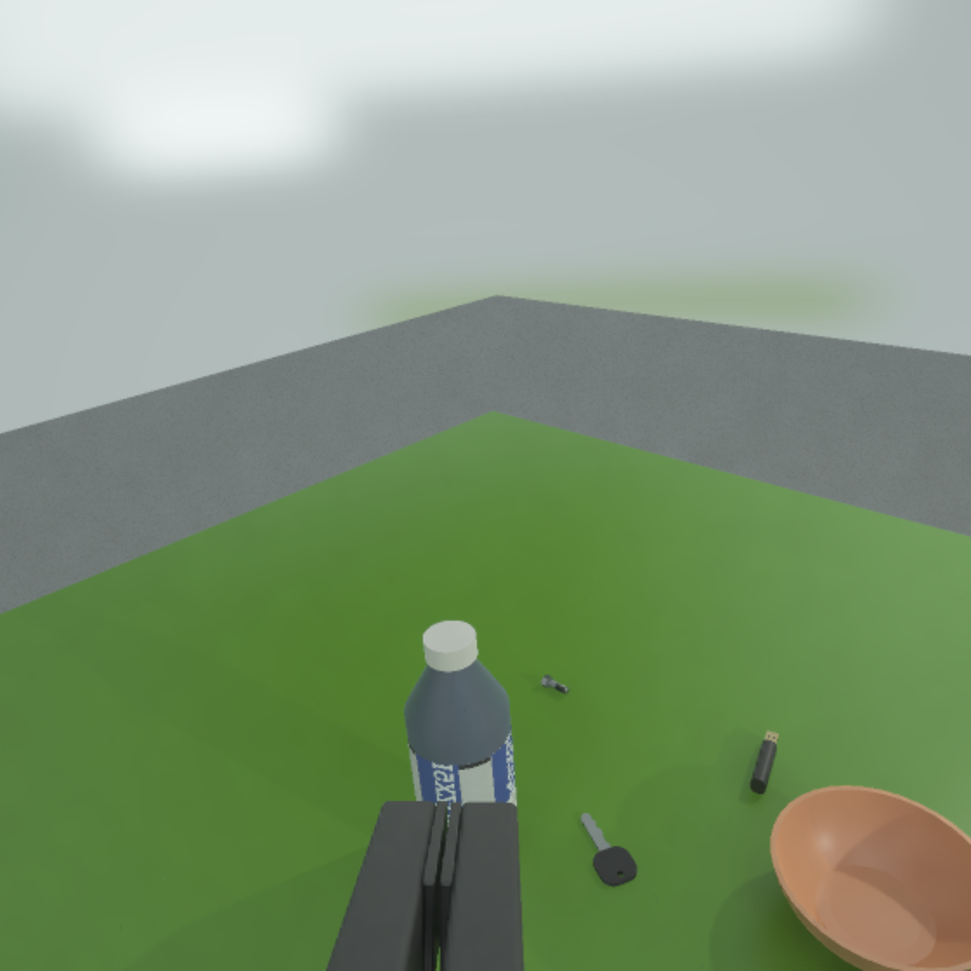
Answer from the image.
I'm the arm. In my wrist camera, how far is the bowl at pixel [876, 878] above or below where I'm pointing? Offset is 6.9in down.
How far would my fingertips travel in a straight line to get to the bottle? Estimated at 11.2in.
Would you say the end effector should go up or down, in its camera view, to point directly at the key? That's a move down.
